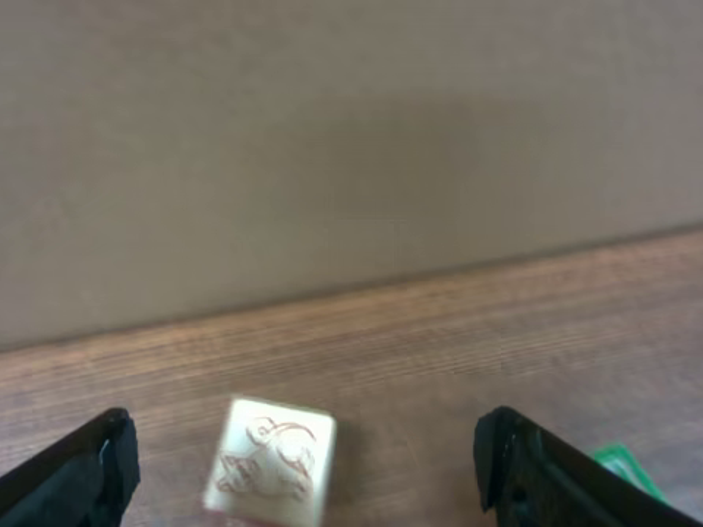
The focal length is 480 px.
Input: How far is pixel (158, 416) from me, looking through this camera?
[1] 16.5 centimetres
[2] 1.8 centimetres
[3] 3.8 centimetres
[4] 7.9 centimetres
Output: [1] 16.5 centimetres
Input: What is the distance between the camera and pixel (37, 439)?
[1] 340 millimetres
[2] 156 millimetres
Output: [2] 156 millimetres
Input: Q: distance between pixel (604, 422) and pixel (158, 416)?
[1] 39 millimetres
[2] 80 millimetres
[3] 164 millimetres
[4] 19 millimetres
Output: [3] 164 millimetres
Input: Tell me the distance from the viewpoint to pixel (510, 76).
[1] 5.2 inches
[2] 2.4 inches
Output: [1] 5.2 inches
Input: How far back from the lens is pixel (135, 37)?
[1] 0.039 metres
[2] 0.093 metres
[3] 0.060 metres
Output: [2] 0.093 metres
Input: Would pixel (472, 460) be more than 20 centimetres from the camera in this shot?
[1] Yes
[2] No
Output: [2] No
